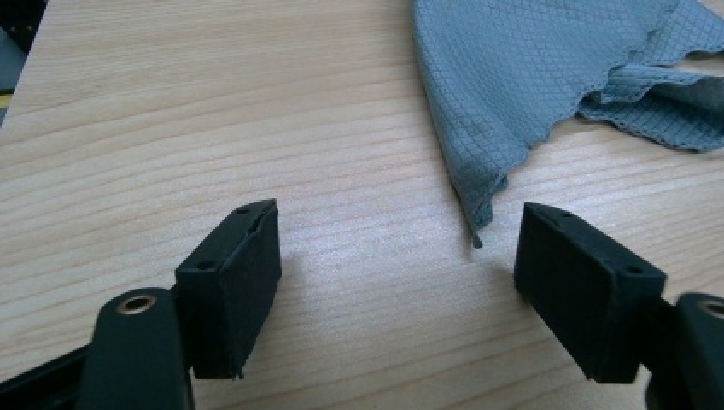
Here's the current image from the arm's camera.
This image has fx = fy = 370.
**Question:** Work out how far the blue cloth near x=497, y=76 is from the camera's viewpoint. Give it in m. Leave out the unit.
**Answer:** 0.135

